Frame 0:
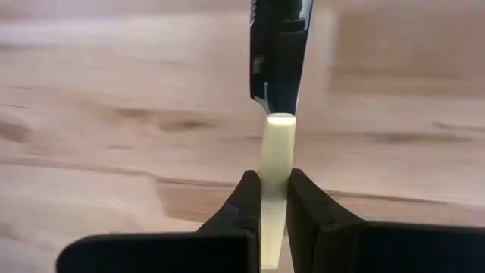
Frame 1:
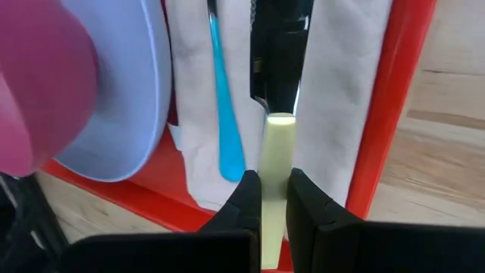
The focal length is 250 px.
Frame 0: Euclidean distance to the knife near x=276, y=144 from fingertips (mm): 23
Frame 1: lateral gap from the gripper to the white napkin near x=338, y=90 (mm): right by 34
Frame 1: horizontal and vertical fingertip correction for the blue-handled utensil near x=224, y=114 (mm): left by 24, up by 13
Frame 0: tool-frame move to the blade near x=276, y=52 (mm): right by 0, up by 53, back by 7
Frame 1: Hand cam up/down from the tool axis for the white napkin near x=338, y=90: up
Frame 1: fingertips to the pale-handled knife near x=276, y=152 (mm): 20
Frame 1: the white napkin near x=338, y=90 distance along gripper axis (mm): 23
